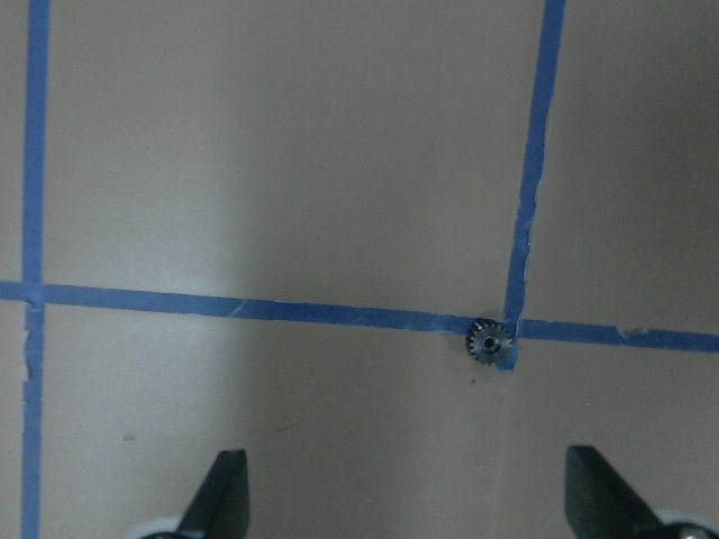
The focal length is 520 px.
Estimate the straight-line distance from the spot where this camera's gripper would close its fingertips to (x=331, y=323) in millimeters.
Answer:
112

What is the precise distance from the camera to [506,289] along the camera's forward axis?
263 mm

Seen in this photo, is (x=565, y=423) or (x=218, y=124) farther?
(x=565, y=423)

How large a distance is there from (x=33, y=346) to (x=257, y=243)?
127 mm

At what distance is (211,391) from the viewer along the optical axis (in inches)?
10.57

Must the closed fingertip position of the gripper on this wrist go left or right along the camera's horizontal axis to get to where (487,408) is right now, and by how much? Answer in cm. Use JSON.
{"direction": "right", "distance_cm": 5.2}

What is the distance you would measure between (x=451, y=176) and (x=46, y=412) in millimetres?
240

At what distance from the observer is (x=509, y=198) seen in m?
0.258

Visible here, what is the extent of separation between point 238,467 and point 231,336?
0.136 meters

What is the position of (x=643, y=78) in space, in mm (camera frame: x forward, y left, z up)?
(252, -136, 94)

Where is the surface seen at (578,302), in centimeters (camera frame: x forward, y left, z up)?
(26.5, -10.9, -1.6)

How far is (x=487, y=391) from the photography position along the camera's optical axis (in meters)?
0.270

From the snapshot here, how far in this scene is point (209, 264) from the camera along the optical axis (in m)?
0.260

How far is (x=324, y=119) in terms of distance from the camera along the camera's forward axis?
0.252m

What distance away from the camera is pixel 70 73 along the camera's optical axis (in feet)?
0.816

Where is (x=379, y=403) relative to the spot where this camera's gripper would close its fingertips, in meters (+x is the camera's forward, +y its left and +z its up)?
(0.110, 0.004, -0.011)

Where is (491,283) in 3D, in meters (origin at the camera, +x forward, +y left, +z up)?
(0.263, -0.065, -0.006)

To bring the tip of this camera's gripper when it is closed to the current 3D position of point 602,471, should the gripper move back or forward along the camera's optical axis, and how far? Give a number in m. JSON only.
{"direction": "back", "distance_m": 0.033}

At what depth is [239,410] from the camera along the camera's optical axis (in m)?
0.270

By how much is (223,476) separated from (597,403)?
21.3cm

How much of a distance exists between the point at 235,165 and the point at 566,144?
0.533ft

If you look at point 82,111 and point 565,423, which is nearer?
point 82,111

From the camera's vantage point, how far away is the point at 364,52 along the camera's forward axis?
0.249 meters

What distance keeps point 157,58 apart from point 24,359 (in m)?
0.166
